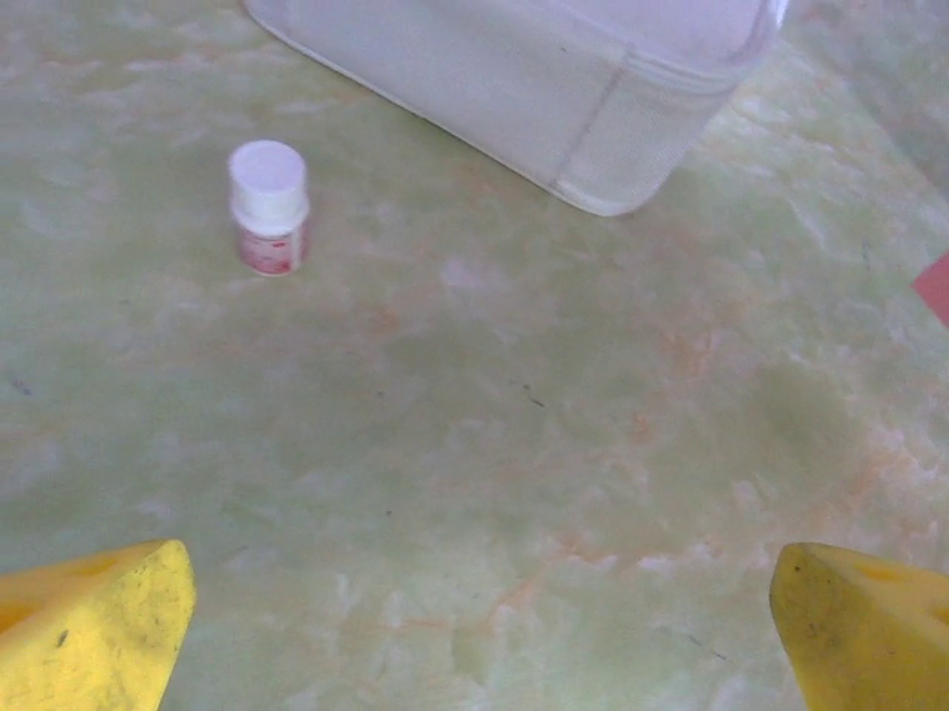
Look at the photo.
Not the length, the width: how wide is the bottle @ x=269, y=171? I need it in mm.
The width across the bottle @ x=269, y=171 works out to 28 mm.
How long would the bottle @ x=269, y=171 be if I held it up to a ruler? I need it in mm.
Measured end to end, the bottle @ x=269, y=171 is approximately 54 mm.
